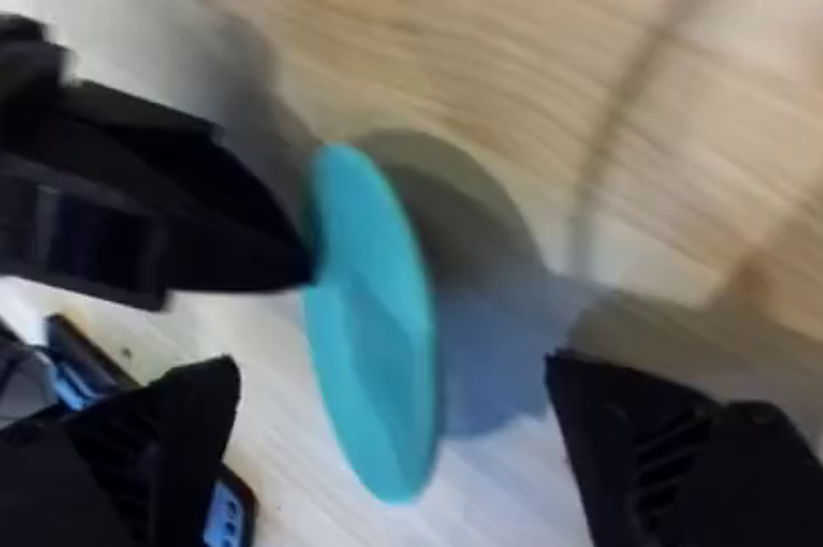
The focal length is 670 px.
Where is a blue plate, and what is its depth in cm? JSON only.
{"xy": [366, 301], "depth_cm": 21.1}
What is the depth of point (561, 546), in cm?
23.9
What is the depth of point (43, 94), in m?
0.20
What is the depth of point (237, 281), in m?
0.22
